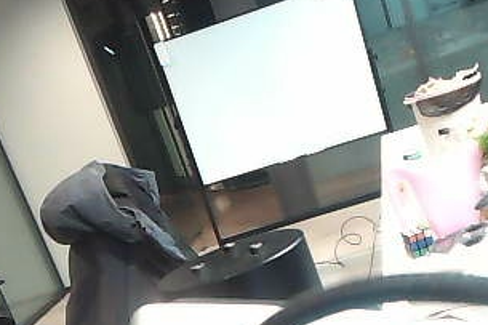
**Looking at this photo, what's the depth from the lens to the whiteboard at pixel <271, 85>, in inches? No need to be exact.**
172 in.

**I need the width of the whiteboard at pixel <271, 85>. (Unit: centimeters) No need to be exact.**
118 cm.

